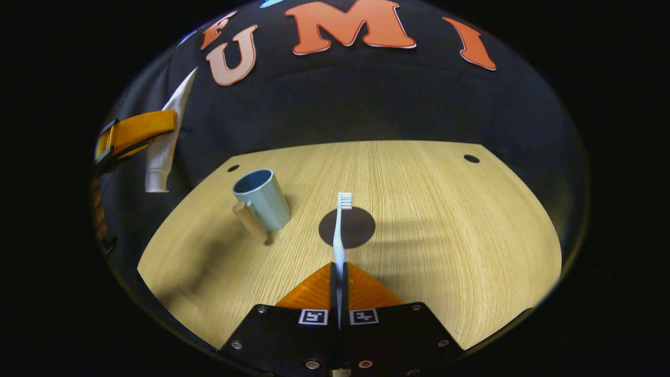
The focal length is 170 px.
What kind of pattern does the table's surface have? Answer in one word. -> Woodgrain
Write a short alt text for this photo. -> Gripper's view of a tabletop with a mug
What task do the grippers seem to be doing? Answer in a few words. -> Handling a toothbrush and toothpaste tube
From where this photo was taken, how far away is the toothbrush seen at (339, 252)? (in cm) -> 14.6cm
